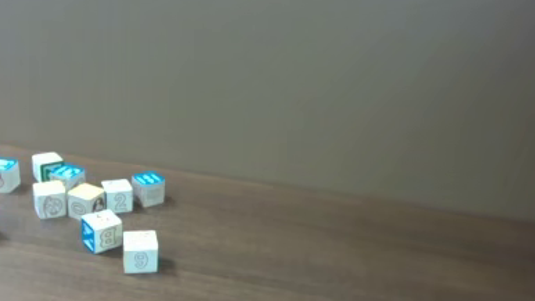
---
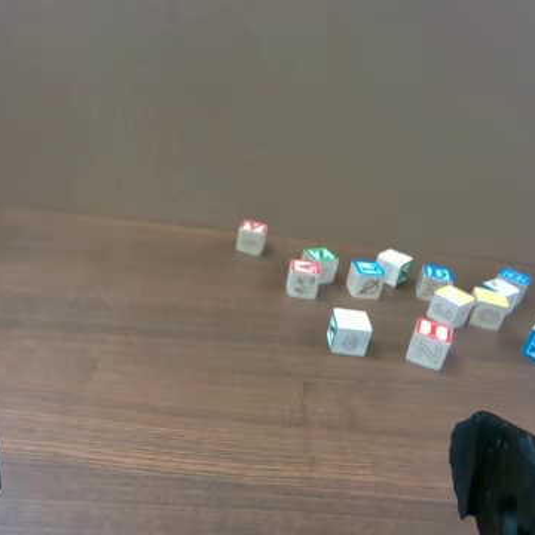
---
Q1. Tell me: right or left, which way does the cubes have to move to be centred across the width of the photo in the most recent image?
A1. Left.

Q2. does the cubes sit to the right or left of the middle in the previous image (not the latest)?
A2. Left.

